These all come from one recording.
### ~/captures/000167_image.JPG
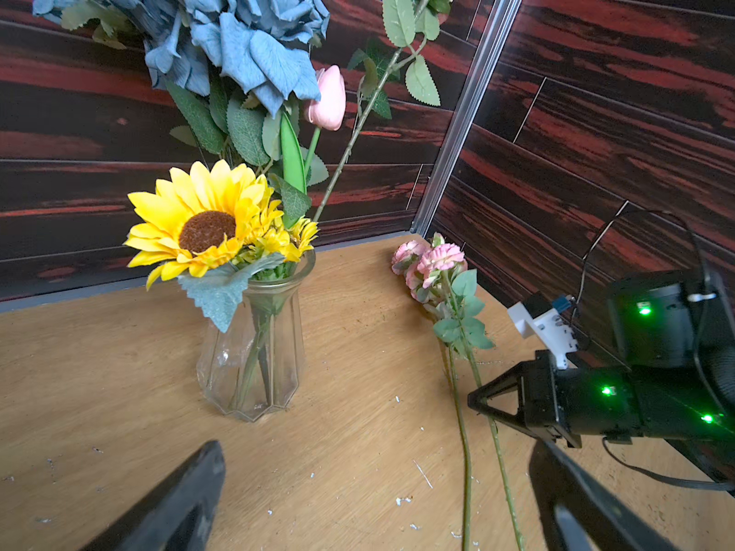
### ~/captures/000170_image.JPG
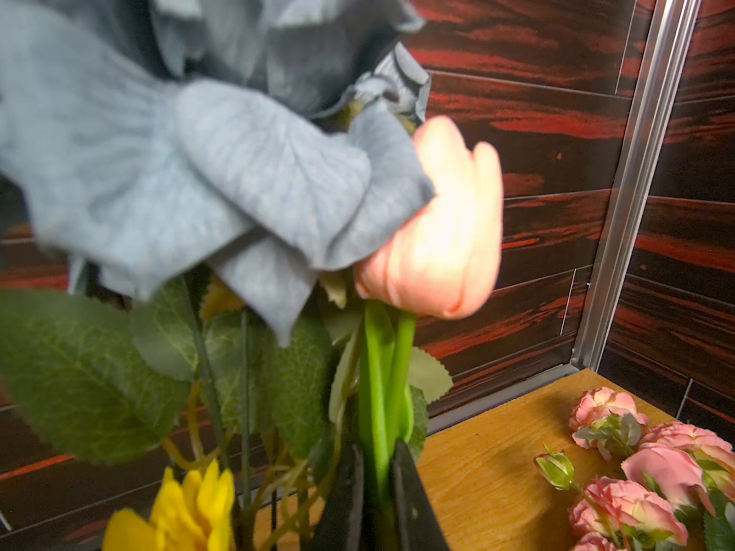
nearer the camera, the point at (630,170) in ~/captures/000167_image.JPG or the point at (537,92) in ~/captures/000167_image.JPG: The point at (630,170) in ~/captures/000167_image.JPG.
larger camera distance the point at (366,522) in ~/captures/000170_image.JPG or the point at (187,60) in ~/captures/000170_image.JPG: The point at (366,522) in ~/captures/000170_image.JPG.
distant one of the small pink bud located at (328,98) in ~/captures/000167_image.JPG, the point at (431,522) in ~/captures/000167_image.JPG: The point at (431,522) in ~/captures/000167_image.JPG.
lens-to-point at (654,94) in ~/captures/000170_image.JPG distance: 39.8 cm.
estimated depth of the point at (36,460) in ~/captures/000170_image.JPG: 24.3 cm.
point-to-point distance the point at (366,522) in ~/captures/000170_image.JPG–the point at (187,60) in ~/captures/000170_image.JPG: 10.0 cm.
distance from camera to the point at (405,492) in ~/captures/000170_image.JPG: 7.1 cm.
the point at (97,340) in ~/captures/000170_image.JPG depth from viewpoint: 7.7 cm.
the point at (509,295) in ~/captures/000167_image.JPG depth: 67.9 cm.
